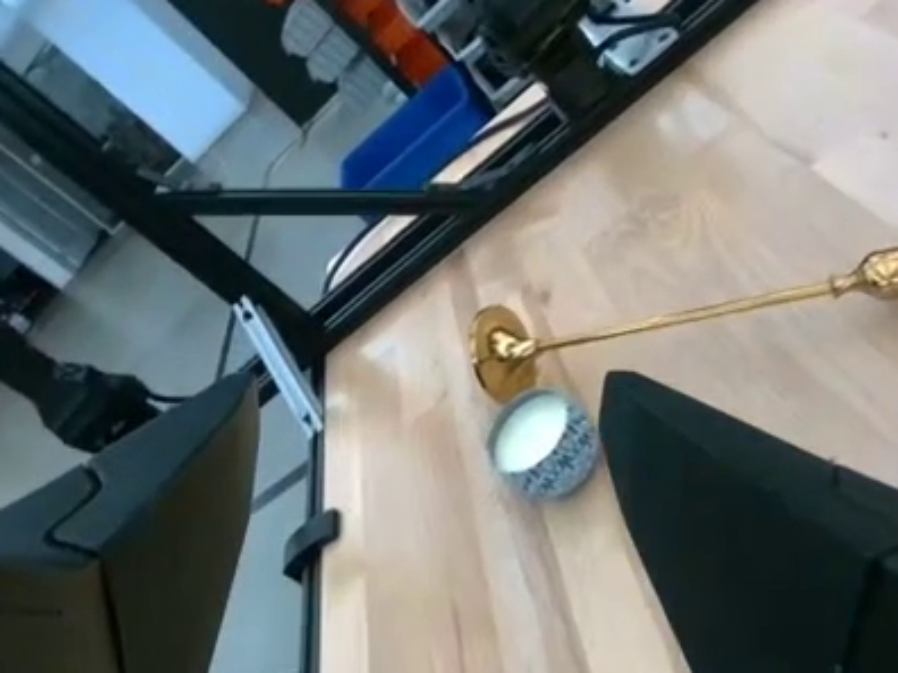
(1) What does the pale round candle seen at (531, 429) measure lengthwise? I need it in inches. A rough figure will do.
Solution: 2
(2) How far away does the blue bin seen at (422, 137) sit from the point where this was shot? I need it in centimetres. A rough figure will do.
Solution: 224
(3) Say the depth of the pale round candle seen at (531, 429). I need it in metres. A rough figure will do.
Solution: 0.42
